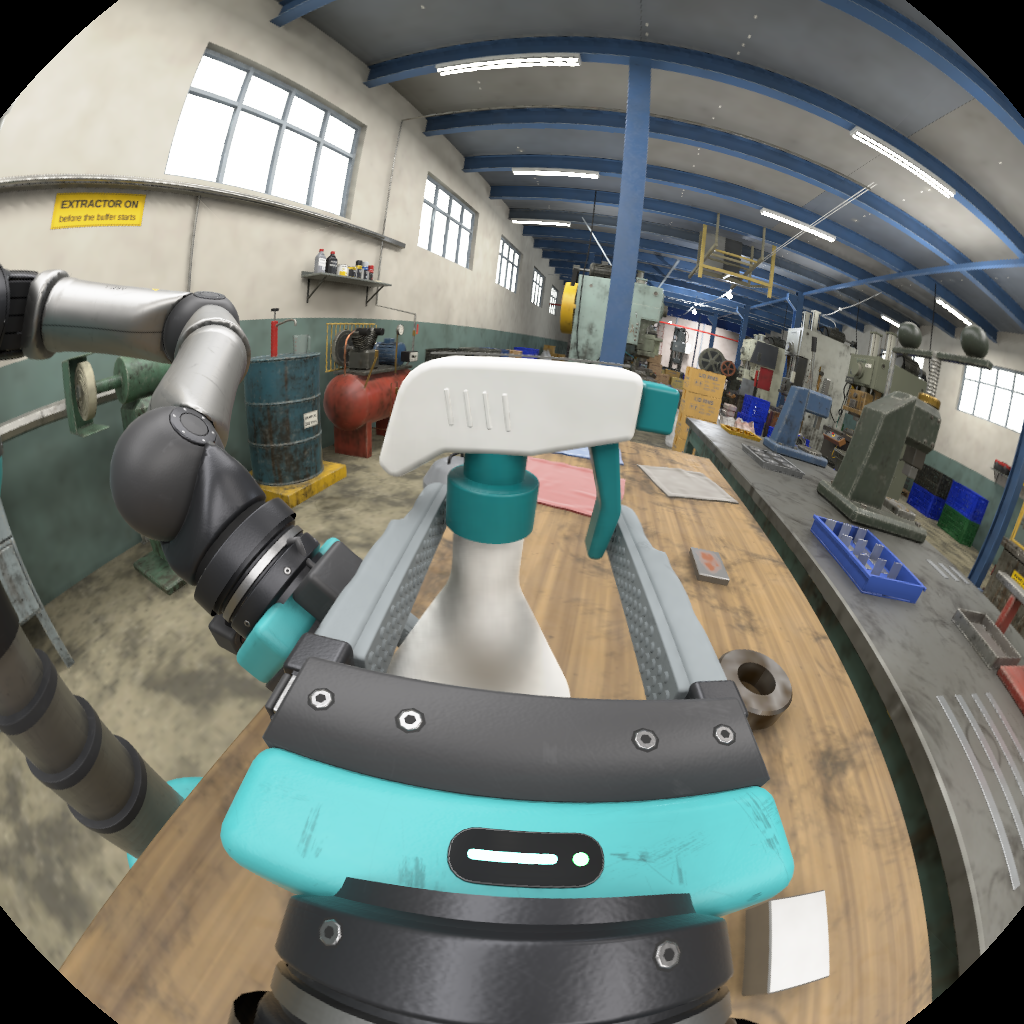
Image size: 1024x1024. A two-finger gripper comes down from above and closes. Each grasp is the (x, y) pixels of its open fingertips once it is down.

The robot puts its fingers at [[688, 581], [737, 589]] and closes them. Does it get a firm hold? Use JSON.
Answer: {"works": false, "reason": "slips"}

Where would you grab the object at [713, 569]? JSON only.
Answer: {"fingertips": [[683, 563], [729, 572]]}

